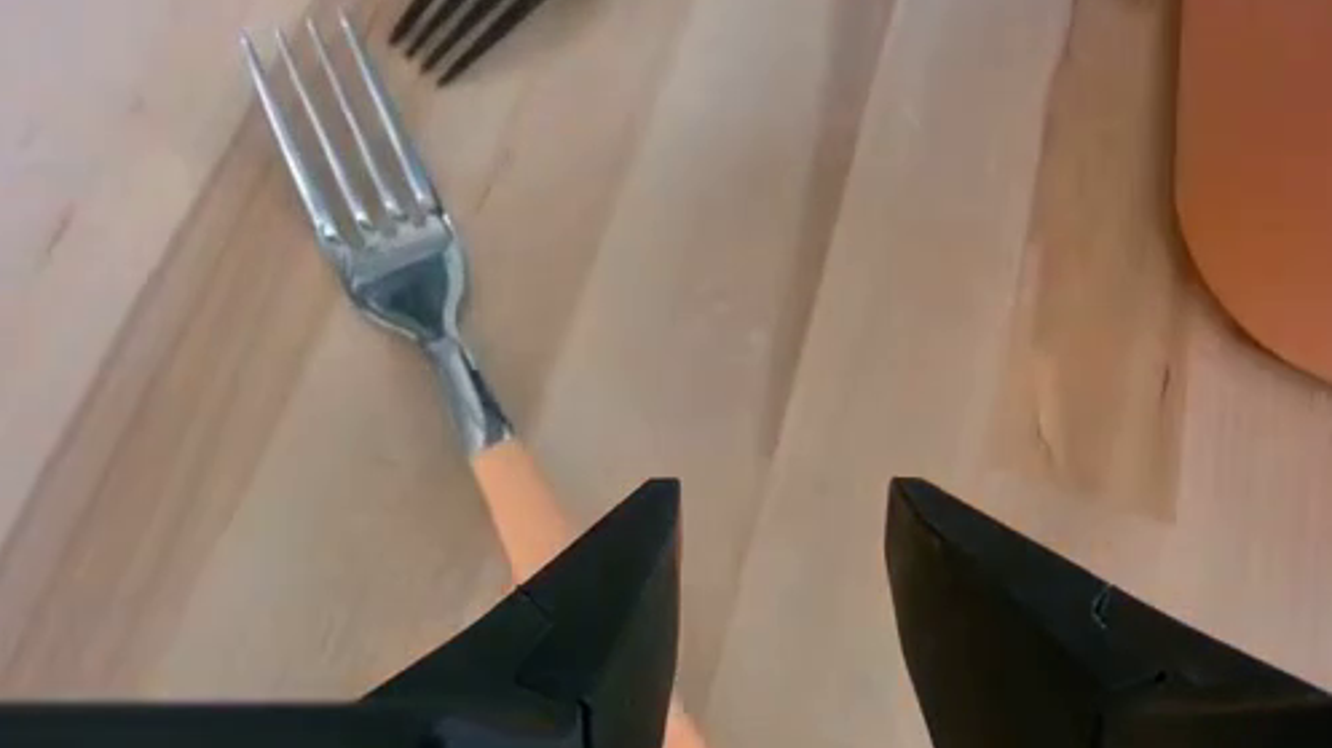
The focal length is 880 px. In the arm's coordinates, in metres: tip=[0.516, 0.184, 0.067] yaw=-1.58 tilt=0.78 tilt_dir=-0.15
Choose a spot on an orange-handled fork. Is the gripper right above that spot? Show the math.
Orange-handled fork: at (448, 339)
Going straight down, the gripper lands at: (734, 599)
Error right in the picture ≈ -0.055 m
Error up in the picture ≈ 0.046 m
Picture right, in the arm's axes = (cos(yaw), sin(yaw)) = (cos(-1.58), sin(-1.58)) = (-0.009, -1.000)
Picture up, in the arm's axes = (-sin(yaw), cos(yaw)) = (1.000, -0.009)
Move = error right × picture right + error up × picture up = -0.055 × (-0.009, -1.000) + 0.046 × (1.000, -0.009) = (0.046, 0.055) m
New position = tip + move = (0.516, 0.184) + (0.046, 0.055) = (0.562, 0.239) m
Length of the move = √(0.046² + 0.055²) = 0.072 m
Lined up (within 0.02 m)? 0.072 ≥ 0.02, so no
